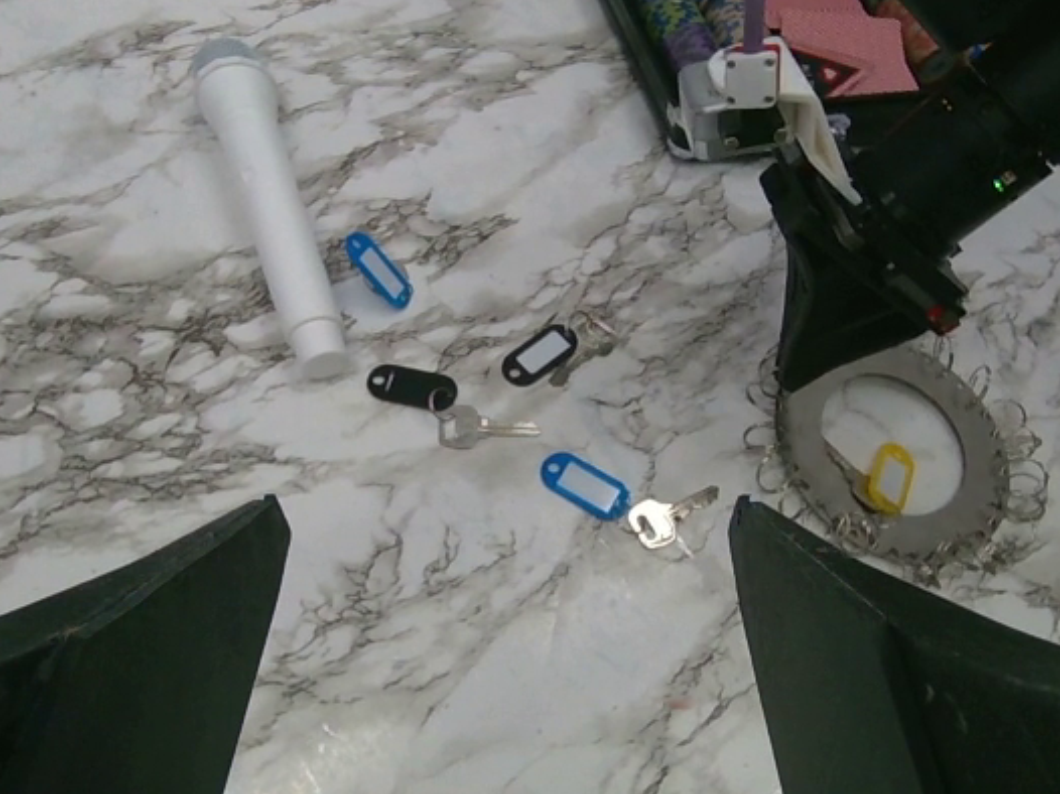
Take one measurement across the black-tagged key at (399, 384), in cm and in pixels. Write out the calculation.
Physical size ≈ 4.9 cm
Endpoints: (367, 378), (456, 396)
Apparent size = sqrt((456 - 367)^2 + (396 - 378)^2) = 91 px
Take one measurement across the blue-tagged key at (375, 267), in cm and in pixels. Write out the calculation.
Physical size ≈ 4.7 cm
Endpoints: (349, 239), (408, 302)
Apparent size = sqrt((408 - 349)^2 + (302 - 239)^2) = 86 px
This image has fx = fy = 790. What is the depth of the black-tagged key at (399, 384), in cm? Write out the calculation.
Distance = focal length * physical size / apparent size = 790 * 4.9 / 91 = 42.5 cm
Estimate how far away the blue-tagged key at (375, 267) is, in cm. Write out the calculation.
Distance = focal length * physical size / apparent size = 790 * 4.7 / 86 = 43.2 cm
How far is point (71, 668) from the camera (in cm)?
8.2
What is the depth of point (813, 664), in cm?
10.7
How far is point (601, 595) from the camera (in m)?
0.382
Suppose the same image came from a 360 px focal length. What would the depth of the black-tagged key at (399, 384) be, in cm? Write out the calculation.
Distance = focal length * physical size / apparent size = 360 * 4.9 / 91 = 19.4 cm
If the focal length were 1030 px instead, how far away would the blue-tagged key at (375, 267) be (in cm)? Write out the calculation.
Distance = focal length * physical size / apparent size = 1030 * 4.7 / 86 = 56.3 cm
